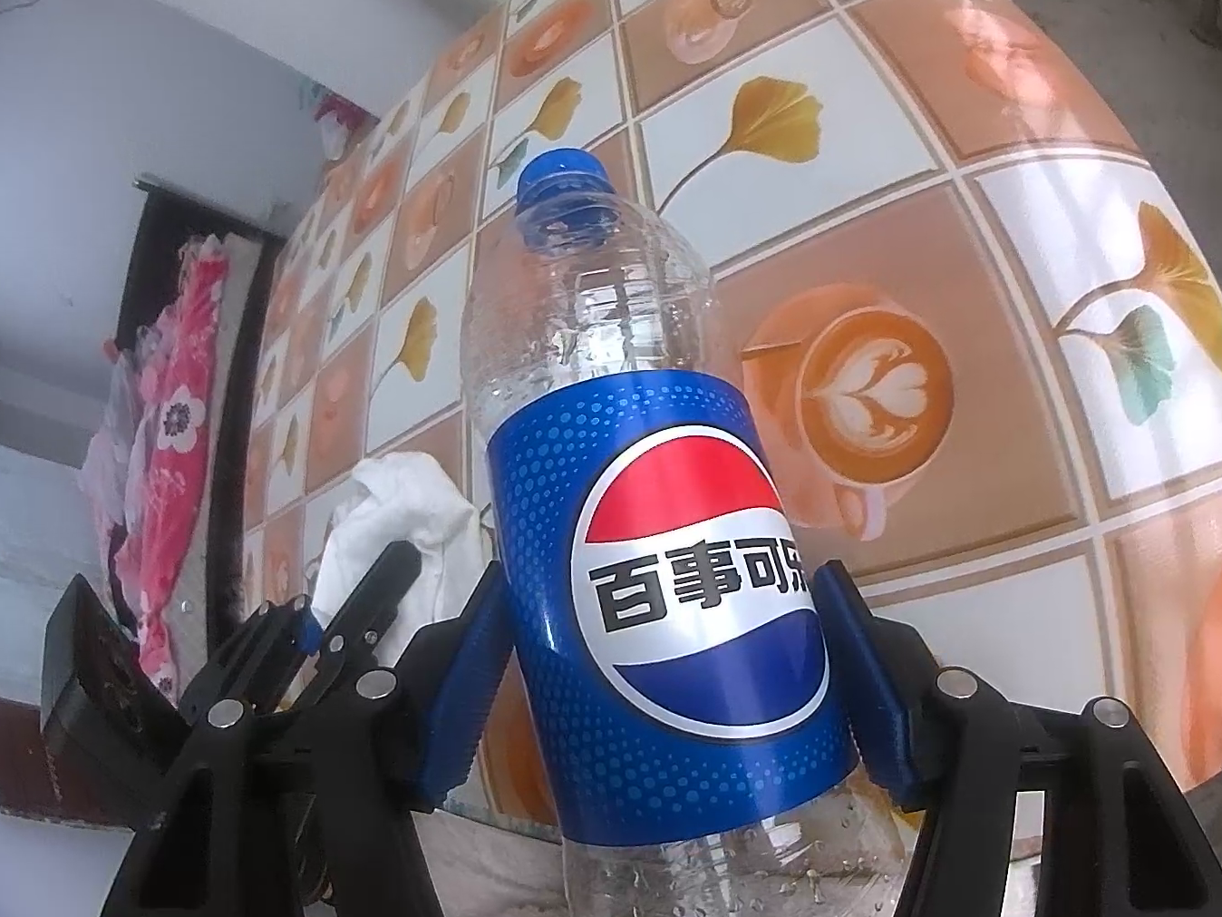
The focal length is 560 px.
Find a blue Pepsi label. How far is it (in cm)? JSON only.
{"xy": [669, 640], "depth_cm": 8.8}
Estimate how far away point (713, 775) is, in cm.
7.9
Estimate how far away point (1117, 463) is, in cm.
10.1
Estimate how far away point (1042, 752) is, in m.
0.062
